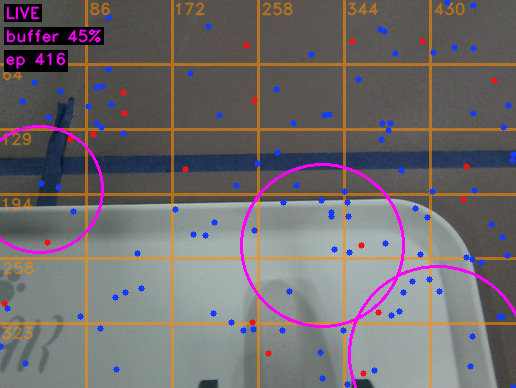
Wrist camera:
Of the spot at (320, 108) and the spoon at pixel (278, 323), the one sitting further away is the spot at (320, 108).
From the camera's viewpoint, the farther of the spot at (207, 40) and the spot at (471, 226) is the spot at (207, 40).
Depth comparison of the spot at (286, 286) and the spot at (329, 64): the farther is the spot at (329, 64).
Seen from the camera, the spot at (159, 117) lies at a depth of 21 cm.
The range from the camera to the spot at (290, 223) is 18 cm.
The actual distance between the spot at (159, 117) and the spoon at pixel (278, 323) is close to 13 cm.
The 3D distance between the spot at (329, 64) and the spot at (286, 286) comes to 13 cm.
